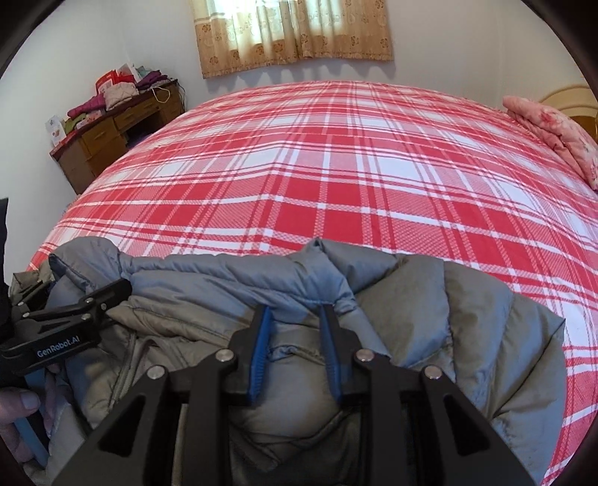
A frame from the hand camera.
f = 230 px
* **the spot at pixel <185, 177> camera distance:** 27.8 cm
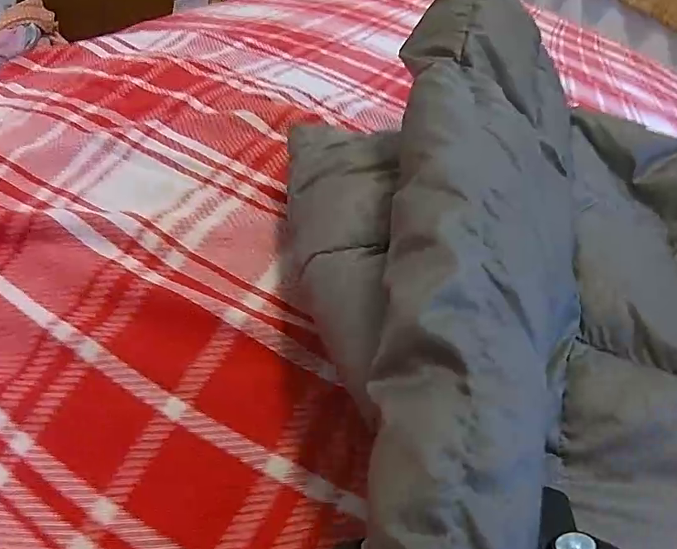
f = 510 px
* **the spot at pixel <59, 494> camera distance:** 12.6 cm
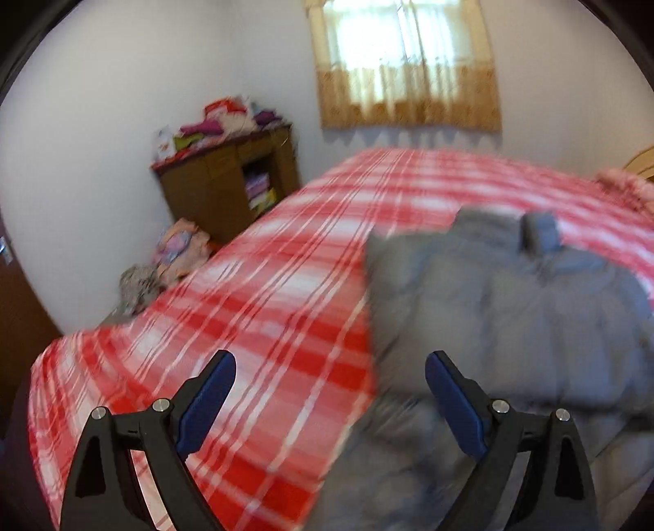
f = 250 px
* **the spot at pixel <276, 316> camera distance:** 29.4 cm
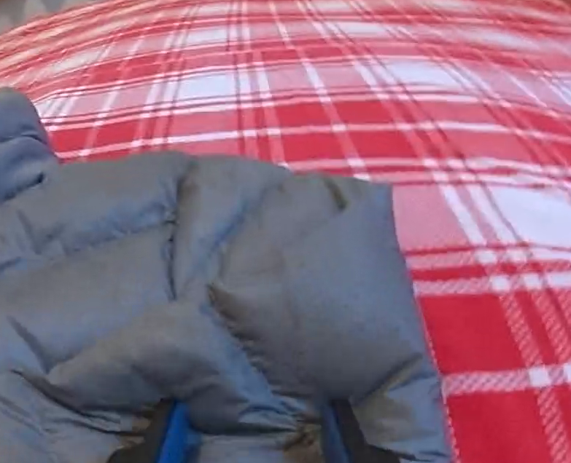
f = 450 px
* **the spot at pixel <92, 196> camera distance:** 17.6 cm
